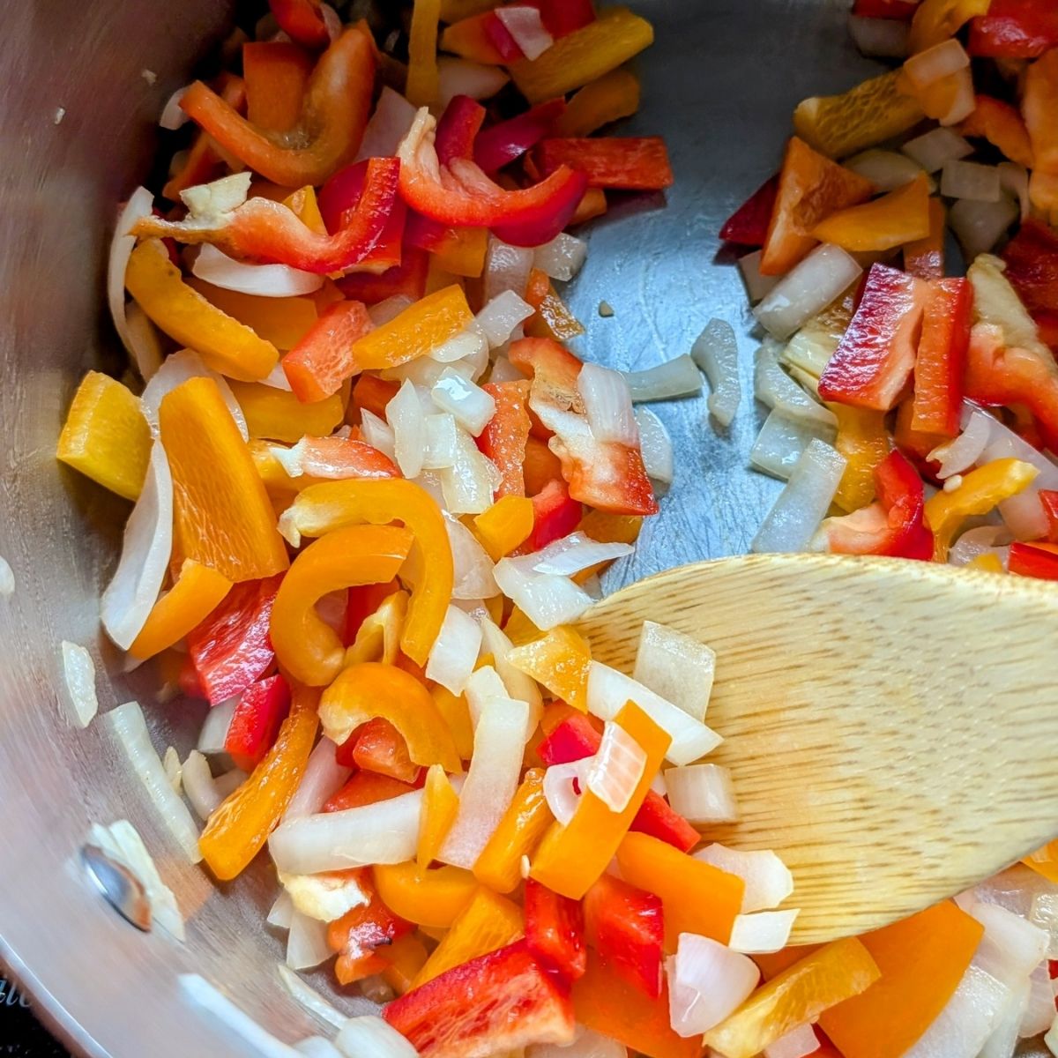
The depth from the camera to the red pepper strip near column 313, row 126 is 26 centimetres.
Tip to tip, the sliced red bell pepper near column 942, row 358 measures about 3 centimetres.
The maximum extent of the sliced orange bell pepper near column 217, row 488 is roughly 3 centimetres.
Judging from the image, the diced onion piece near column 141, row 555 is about 3 centimetres long.
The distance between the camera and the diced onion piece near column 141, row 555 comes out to 23 centimetres.
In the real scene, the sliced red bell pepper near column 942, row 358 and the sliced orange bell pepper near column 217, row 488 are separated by 13 centimetres, point to point.
